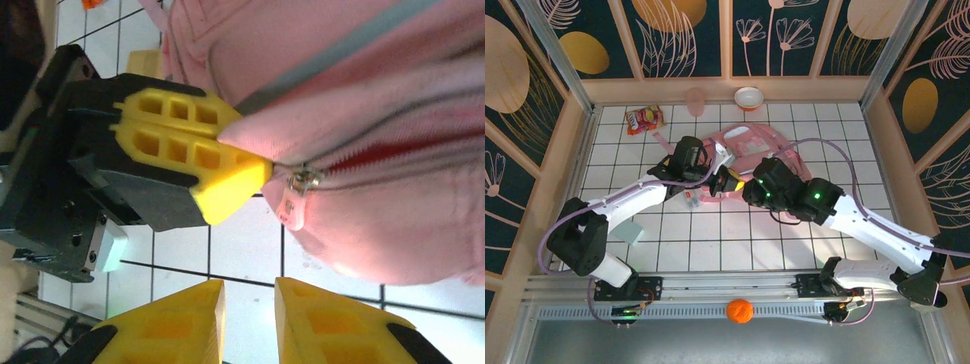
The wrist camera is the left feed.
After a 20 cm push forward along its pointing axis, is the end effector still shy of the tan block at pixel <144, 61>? yes
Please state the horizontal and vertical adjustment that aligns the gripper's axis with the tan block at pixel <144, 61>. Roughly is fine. 14 cm left / 4 cm up
